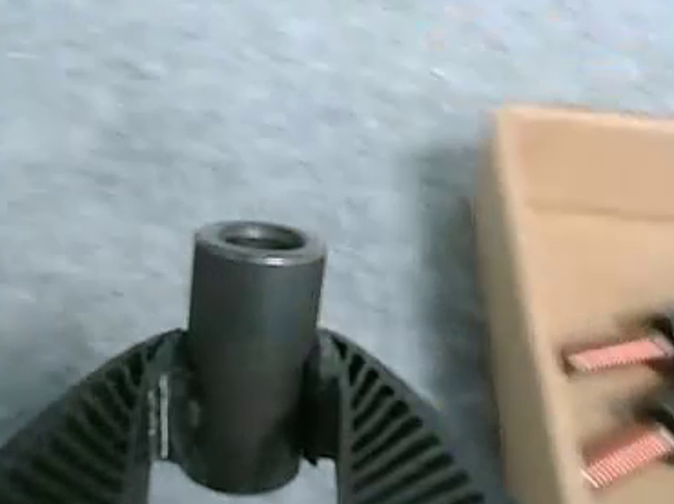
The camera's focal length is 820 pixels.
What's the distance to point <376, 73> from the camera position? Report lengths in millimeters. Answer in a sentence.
The camera is separated from point <376, 73> by 335 mm.
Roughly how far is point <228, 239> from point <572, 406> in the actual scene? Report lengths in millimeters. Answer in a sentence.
Point <228, 239> and point <572, 406> sit about 146 mm from each other.
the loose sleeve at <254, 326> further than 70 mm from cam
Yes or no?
yes
